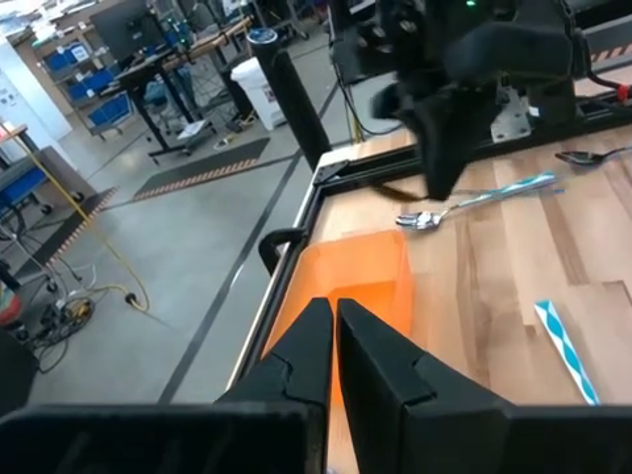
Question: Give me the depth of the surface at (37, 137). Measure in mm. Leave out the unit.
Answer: 4903

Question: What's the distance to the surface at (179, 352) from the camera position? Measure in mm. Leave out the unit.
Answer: 1993

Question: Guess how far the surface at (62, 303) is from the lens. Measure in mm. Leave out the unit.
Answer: 2797

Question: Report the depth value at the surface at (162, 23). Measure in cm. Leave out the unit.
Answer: 433.0

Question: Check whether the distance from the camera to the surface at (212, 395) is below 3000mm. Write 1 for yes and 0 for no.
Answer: 1

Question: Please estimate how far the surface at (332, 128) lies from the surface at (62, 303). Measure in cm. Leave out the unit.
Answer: 233.9

